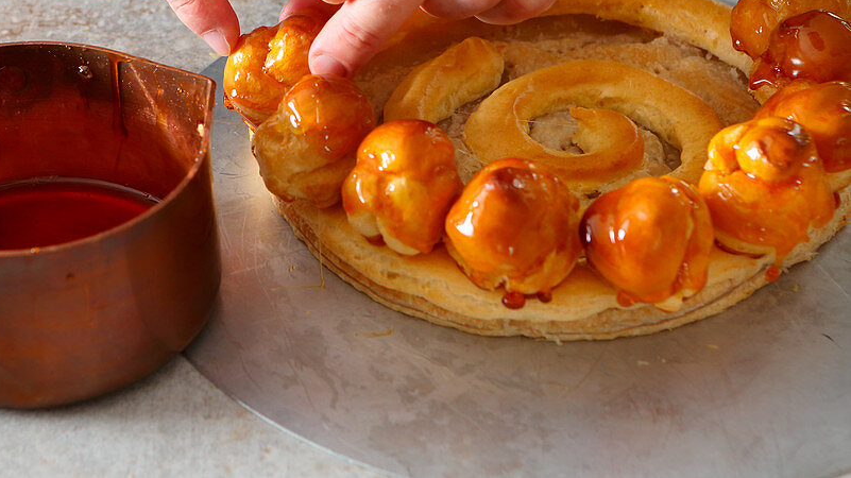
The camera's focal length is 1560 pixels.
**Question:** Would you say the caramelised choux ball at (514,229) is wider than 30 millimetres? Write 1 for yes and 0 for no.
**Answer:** 1

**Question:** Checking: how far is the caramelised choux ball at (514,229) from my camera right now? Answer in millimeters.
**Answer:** 522 millimetres

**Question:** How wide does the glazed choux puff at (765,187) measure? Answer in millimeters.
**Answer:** 44 millimetres

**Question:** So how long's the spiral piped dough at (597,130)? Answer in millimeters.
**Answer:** 101 millimetres

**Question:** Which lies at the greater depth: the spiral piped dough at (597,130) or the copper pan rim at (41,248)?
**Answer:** the spiral piped dough

